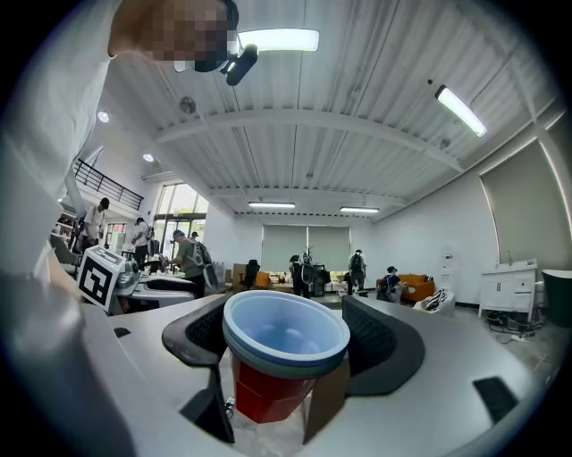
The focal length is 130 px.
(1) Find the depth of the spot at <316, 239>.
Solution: 508.9 centimeters.
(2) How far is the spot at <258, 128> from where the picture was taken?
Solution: 159.3 centimeters.
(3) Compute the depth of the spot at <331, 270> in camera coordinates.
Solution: 488.1 centimeters.
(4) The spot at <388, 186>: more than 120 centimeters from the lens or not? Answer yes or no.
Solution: Yes.
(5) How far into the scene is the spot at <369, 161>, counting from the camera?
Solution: 207.5 centimeters.
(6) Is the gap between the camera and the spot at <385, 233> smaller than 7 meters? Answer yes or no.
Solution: Yes.
